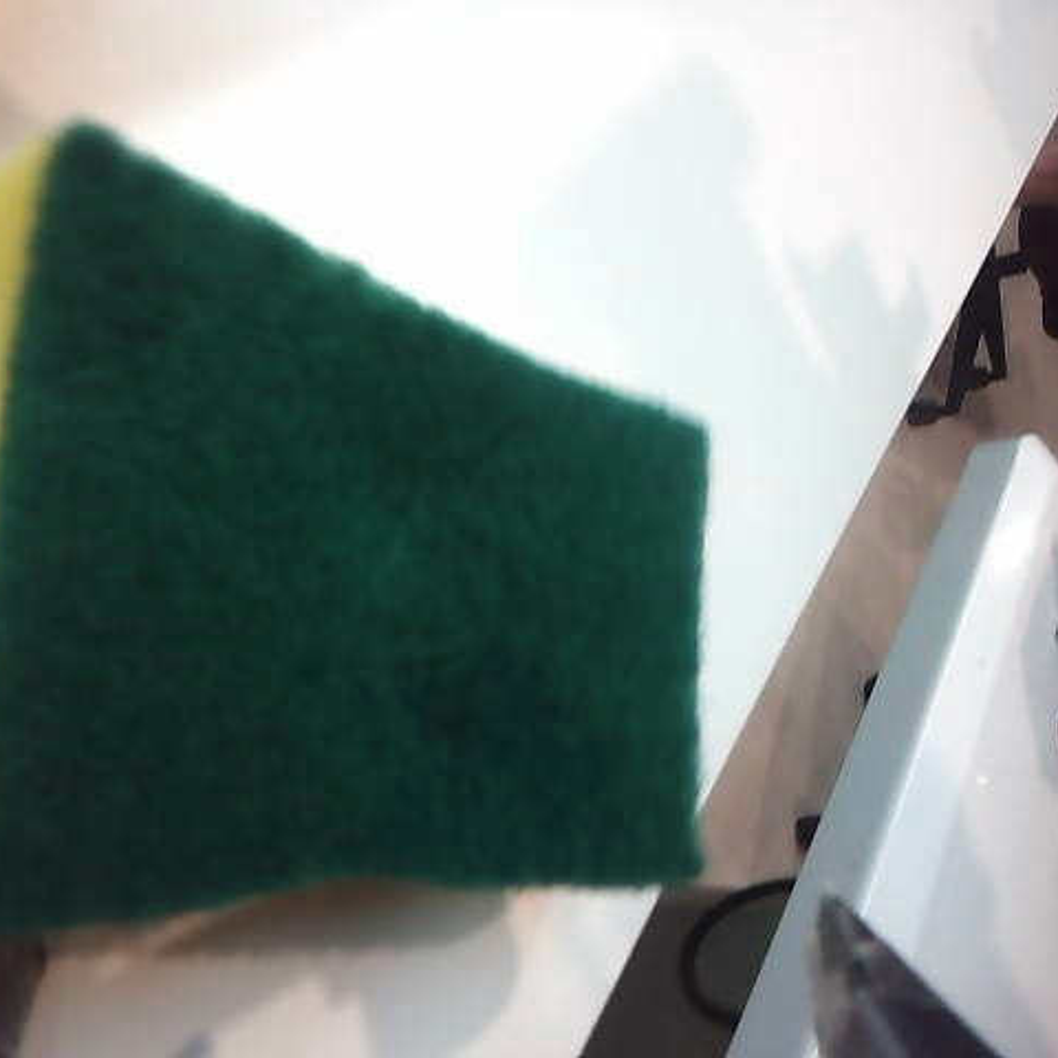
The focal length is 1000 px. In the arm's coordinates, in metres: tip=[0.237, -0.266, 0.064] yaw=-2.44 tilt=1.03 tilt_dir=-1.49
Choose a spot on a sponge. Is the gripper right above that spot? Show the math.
Sponge: at (283, 585)
Where the gripper would land: (219, 898)
Offset right in the image ~ -0.013 m (measured in the arm's xy plane; from this camera angle, the point appears right of the landing spot)
Offset up in the image ~ 0.032 m
Image right, in the arm's axes = (cos(yaw), sin(yaw)) = (cos(-2.44), sin(-2.44)) = (-0.764, -0.645)
Image up, in the arm's axes = (-sin(yaw), cos(yaw)) = (0.645, -0.764)
Move = offset right * image right + offset up * image up = -0.013 * (-0.764, -0.645) + 0.032 * (0.645, -0.764) = (0.031, -0.016) m
Goal = tip + move = (0.237, -0.266) + (0.031, -0.016) = (0.268, -0.282) m
Length of the move = sqrt(0.031**2 + (-0.016)**2) = 0.035 m
Lined up (within 0.02 m)? 0.035 >= 0.02, so no
